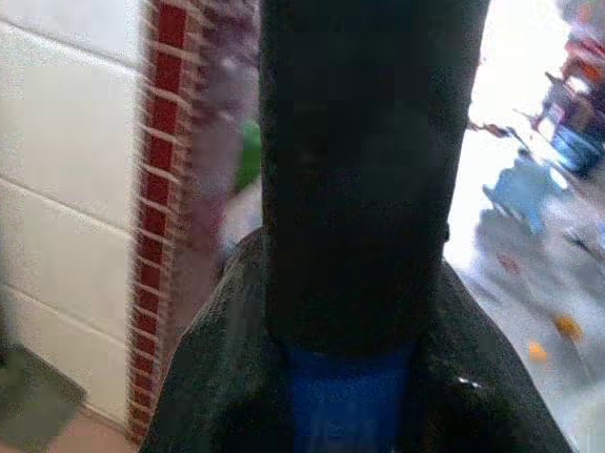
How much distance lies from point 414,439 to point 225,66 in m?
0.477

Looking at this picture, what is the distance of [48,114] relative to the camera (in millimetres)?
536

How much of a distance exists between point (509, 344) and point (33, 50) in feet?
2.001

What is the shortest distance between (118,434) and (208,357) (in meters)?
0.918

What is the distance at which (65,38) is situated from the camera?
479 millimetres

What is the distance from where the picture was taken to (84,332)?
73.9 cm

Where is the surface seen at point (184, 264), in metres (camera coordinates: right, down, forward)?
(-0.165, 0.053, 0.596)

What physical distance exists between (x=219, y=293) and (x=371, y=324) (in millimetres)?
24

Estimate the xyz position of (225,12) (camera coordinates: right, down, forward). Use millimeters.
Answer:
(-79, -222, 430)

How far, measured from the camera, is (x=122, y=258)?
0.609 meters

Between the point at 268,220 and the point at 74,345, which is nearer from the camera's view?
the point at 268,220

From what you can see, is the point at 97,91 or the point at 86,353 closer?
the point at 97,91

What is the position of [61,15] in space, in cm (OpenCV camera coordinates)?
(-27.4, -24.0, 46.8)

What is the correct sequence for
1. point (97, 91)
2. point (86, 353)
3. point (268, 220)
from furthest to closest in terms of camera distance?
point (86, 353), point (97, 91), point (268, 220)

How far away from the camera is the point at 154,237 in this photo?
54.6cm

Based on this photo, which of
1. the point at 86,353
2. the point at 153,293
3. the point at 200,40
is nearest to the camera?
the point at 200,40

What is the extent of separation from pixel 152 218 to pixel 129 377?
0.346 metres

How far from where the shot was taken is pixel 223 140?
55.6cm

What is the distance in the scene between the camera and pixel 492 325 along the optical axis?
6.5 centimetres

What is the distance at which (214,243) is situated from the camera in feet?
2.252

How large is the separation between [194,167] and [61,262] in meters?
0.325

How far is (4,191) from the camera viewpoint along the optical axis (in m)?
0.633

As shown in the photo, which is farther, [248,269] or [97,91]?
[97,91]
